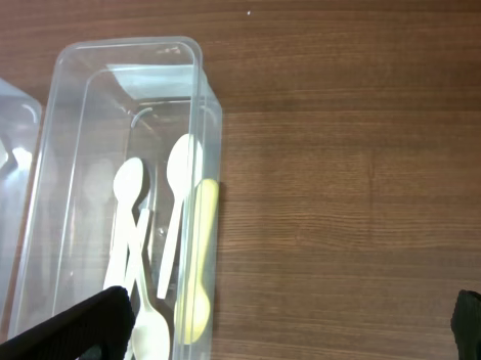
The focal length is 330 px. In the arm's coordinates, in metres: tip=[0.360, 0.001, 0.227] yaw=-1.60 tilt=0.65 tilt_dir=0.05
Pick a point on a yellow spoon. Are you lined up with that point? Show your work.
Yellow spoon: pixel (188, 330)
Spot straight below the gripper: (306, 272)
Offset right in the picture ≈ -0.106 m
Offset up in the picture ≈ -0.051 m
Picture right, in the arm's axes = (cos(yaw), sin(yaw)) = (cos(-1.60), sin(-1.60)) = (-0.029, -1.000)
Picture up, in the arm's axes = (-sin(yaw), cos(yaw)) = (1.000, -0.029)
Move = offset right * picture right + offset up * picture up = -0.106 * (-0.029, -1.000) + (-0.051) * (1.000, -0.029) = (-0.048, 0.107) m
Target = tip + move = (0.360, 0.001) + (-0.048, 0.107) = (0.312, 0.108) m
Distance to move = sqrt((-0.048)^2 + 0.107^2) = 0.117 m
Lined up (within 0.02 m)? 0.117 >= 0.02, so no
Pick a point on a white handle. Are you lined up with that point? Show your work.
White handle: pixel (162, 296)
Spot straight below the gripper: (306, 272)
Offset right in the picture ≈ -0.144 m
Offset up in the picture ≈ -0.024 m
Picture right, in the arm's axes = (cos(yaw), sin(yaw)) = (cos(-1.60), sin(-1.60)) = (-0.029, -1.000)
Picture up, in the arm's axes = (-sin(yaw), cos(yaw)) = (1.000, -0.029)
Move = offset right * picture right + offset up * picture up = -0.144 * (-0.029, -1.000) + (-0.024) * (1.000, -0.029) = (-0.020, 0.145) m
Target = tip + move = (0.360, 0.001) + (-0.020, 0.145) = (0.340, 0.146) m
Distance to move = sqrt((-0.020)^2 + 0.145^2) = 0.146 m
Lined up (within 0.02 m)? 0.146 >= 0.02, so no
